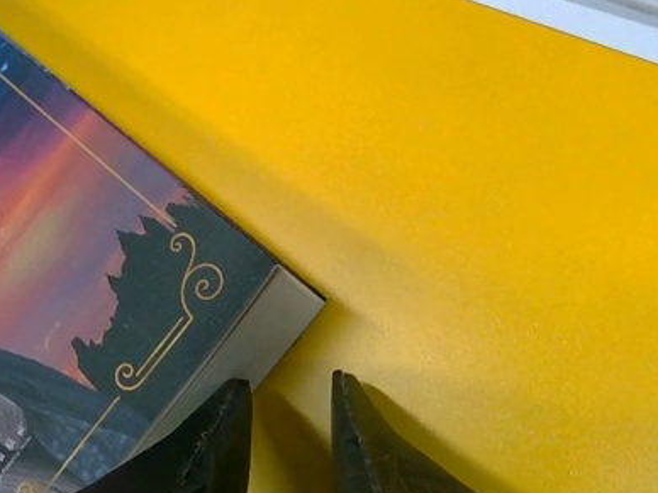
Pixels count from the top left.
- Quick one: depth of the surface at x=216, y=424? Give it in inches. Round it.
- Estimated at 4 inches.
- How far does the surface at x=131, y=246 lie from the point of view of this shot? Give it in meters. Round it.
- It's roughly 0.14 meters from the lens.
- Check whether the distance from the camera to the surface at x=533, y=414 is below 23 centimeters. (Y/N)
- Y
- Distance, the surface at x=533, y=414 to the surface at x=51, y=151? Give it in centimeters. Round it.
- approx 12 centimeters
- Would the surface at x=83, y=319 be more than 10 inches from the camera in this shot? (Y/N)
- N
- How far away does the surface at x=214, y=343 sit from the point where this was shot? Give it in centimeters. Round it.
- I'd say 13 centimeters.
